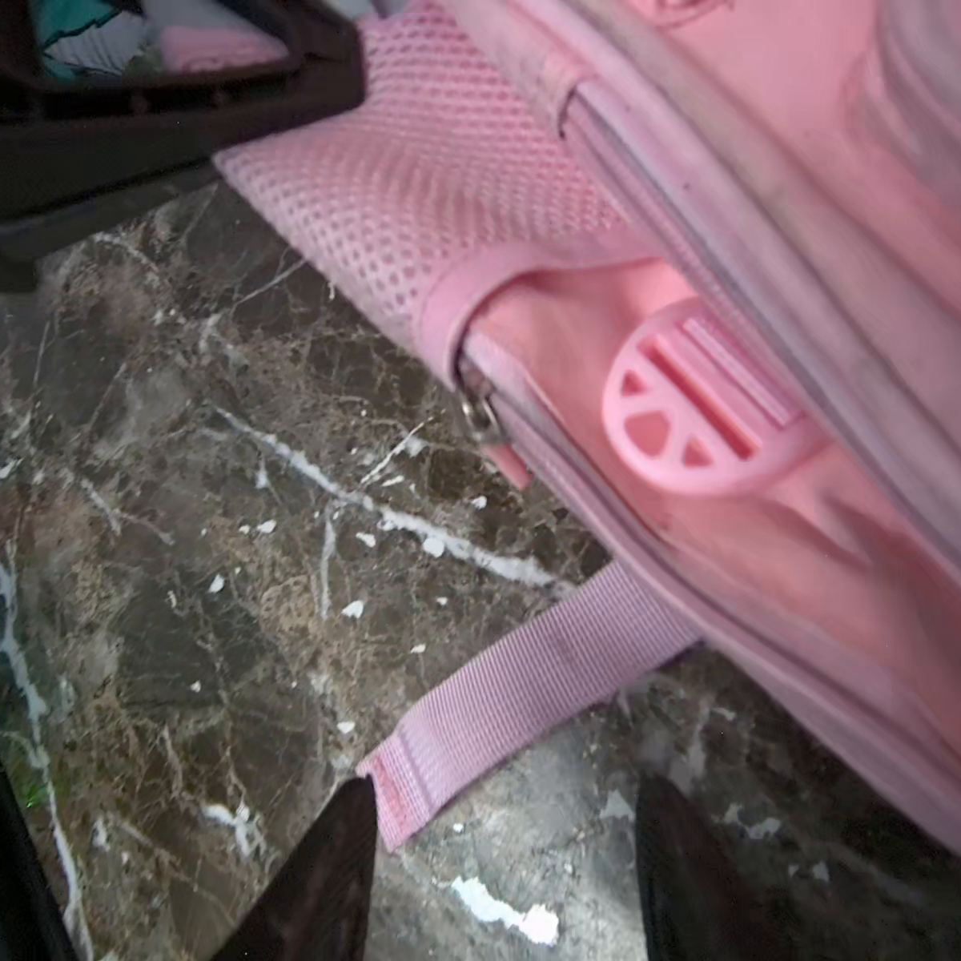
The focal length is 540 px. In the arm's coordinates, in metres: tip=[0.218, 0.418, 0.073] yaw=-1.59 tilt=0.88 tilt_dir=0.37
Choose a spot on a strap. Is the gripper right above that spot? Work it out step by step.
Strap: pixel (511, 691)
Going straight down, the gripper lands at: (585, 765)
Error right in the picture: about -0.020 m
Error up in the picture: about 0.018 m
Picture right, in the arm's axes = (cos(yaw), sin(yaw)) = (cos(-1.59), sin(-1.59)) = (-0.019, -1.000)
Picture up, in the arm's axes = (-sin(yaw), cos(yaw)) = (1.000, -0.019)
Move = error right * picture right + error up * picture up = -0.020 * (-0.019, -1.000) + 0.018 * (1.000, -0.019) = (0.018, 0.020) m
Target = tip + move = (0.218, 0.418) + (0.018, 0.020) = (0.236, 0.438) m
Distance to move = sqrt(0.018^2 + 0.020^2) = 0.027 m
Lined up (within 0.02 m)? 0.027 >= 0.02, so no
